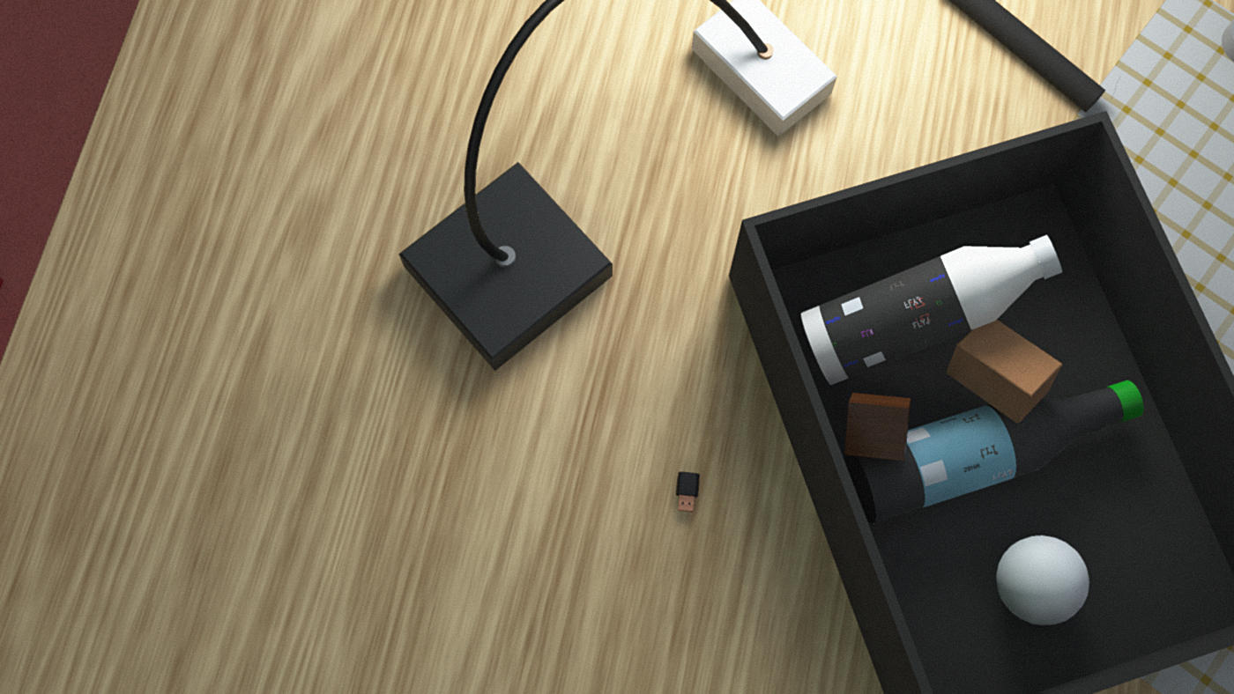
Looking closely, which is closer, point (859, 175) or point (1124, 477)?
point (1124, 477)

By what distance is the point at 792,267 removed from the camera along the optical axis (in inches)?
44.34

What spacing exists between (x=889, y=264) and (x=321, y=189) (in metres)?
0.487

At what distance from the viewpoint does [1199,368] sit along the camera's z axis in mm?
1008

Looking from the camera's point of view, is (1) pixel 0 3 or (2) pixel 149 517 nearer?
(2) pixel 149 517

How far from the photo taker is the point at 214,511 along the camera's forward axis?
1.065m

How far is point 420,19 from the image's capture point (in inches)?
47.20

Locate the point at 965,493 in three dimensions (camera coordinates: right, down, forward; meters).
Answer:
(0.270, 0.114, 1.039)

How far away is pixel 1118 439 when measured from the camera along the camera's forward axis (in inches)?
42.64

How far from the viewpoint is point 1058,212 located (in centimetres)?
114.3

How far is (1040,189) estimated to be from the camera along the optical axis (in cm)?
114.9

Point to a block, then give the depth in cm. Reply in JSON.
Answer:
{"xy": [877, 426], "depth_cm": 98.8}

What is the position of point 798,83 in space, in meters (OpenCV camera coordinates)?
(0.154, -0.225, 1.144)

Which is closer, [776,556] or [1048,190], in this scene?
[776,556]

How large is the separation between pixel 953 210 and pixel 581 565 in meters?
0.430

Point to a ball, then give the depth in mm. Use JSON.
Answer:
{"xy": [1043, 580], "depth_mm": 984}

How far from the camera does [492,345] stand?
1072 mm

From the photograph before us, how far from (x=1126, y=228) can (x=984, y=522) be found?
10.08 inches

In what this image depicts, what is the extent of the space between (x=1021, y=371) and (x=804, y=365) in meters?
0.168
